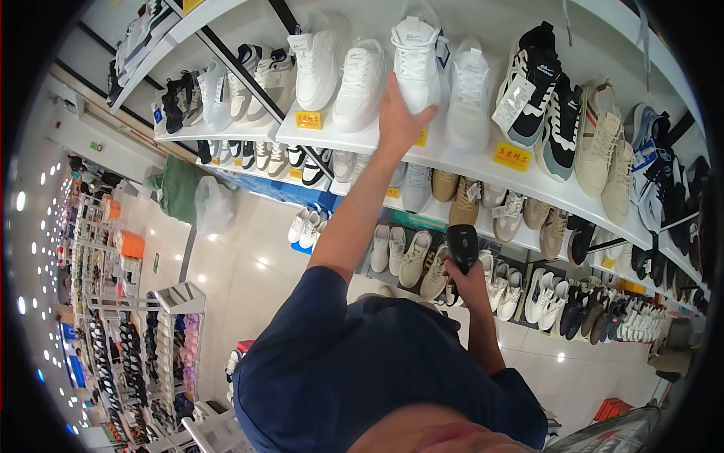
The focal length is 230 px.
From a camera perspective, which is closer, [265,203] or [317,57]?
[317,57]

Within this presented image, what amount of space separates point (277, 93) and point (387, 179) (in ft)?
1.391

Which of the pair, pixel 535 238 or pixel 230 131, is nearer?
pixel 230 131

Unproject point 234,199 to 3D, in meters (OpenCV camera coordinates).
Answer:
(-1.257, -0.300, 1.943)

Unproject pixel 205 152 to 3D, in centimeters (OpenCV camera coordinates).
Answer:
(-97.9, -48.1, 110.9)

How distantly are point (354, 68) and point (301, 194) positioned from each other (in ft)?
3.404

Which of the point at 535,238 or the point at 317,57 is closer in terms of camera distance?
the point at 317,57

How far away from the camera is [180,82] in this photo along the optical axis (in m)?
0.583

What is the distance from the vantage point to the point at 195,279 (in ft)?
6.478

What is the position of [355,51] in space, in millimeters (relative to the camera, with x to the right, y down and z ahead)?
(-23, -384, 388)

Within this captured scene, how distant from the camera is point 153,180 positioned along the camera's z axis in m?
1.374

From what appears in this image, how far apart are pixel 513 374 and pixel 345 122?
634mm

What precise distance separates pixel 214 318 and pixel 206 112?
1.930m

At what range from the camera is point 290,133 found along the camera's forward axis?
533 millimetres

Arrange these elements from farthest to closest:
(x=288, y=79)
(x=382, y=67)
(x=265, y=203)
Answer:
(x=265, y=203) > (x=288, y=79) > (x=382, y=67)

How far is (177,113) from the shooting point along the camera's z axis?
2.143 feet

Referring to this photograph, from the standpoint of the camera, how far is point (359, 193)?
1.222 ft

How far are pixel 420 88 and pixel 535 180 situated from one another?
0.295 m

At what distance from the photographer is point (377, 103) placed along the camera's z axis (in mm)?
449

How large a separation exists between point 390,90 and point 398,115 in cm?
5.9

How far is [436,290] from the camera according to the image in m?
0.979

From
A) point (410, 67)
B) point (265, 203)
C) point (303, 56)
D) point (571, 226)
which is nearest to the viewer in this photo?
point (410, 67)

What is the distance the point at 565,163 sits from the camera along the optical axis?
0.308m
